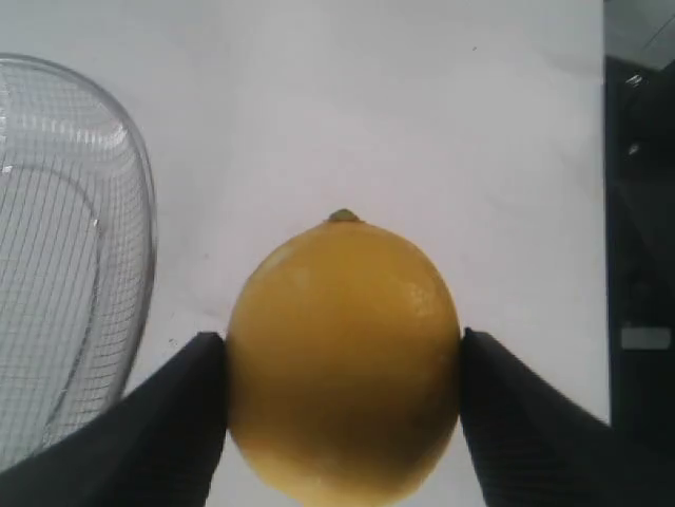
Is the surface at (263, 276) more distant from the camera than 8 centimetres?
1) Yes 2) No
1
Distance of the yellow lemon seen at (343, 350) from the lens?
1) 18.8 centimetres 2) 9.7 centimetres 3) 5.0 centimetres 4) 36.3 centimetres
2
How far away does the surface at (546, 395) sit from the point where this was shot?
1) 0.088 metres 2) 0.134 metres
1
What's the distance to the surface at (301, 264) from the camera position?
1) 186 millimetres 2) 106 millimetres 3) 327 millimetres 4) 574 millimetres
2
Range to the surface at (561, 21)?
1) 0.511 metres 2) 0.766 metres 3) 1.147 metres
1
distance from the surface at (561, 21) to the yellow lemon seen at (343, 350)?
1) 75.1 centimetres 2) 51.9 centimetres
2
